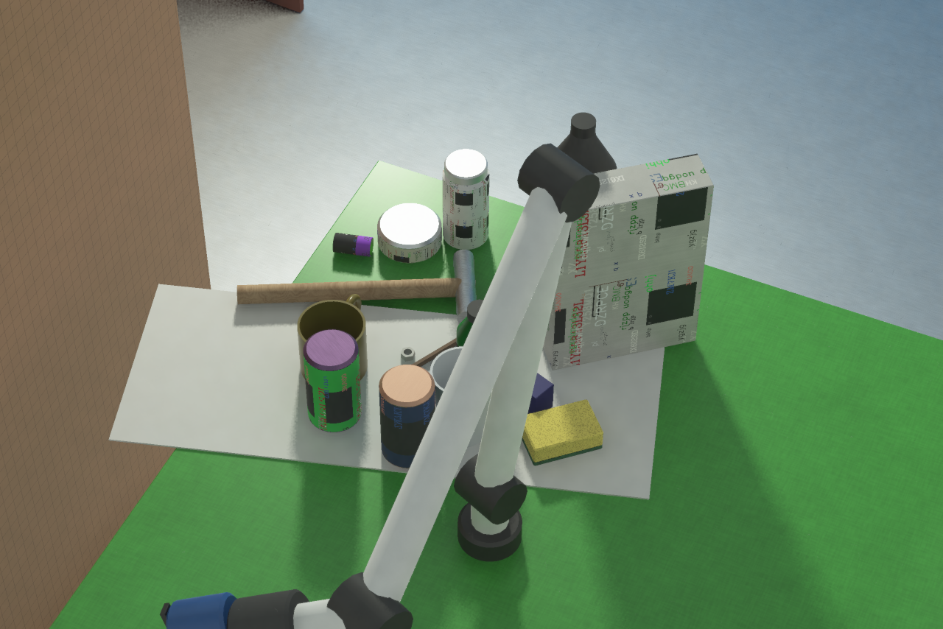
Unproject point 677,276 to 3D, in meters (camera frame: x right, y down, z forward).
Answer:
(0.252, -0.046, 2.687)

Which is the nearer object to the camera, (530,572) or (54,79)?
(530,572)

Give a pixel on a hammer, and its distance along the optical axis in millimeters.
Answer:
(373, 289), 2814 millimeters

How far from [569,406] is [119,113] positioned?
2.456 feet

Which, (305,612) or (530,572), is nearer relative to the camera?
(305,612)

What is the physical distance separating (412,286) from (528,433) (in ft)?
0.945

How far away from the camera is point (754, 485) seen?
8.639 feet

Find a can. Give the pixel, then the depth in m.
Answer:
[404,412], 2.563 m

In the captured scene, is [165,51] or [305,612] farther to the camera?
[165,51]

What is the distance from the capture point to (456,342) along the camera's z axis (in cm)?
267.5

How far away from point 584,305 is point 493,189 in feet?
4.390

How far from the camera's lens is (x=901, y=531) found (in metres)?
2.587

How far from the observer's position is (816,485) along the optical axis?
8.640 feet

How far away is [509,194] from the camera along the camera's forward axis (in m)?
3.986

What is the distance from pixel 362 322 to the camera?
2.717 m

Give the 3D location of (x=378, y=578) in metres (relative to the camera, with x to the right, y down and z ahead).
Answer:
(-0.089, 0.252, 2.094)

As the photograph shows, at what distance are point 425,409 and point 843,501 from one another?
0.512m

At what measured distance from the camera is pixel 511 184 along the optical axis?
4004mm

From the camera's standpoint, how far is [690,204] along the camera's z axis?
8.527 ft
